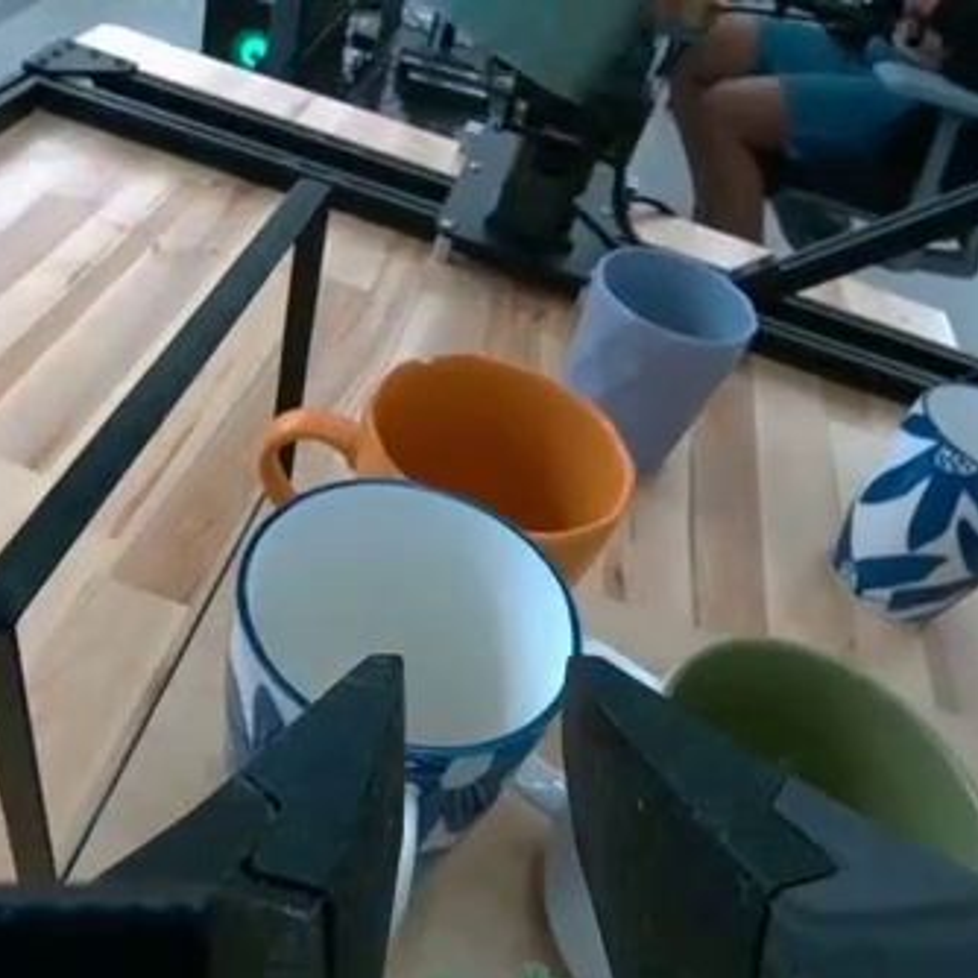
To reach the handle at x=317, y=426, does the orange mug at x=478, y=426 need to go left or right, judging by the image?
Left.
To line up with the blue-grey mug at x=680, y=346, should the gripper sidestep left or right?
Right.
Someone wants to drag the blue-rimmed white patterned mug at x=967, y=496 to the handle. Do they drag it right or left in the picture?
Left.
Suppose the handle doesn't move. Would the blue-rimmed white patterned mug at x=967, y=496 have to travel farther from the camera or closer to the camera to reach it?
Closer.
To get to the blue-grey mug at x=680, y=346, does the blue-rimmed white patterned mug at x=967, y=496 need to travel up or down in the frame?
Up.
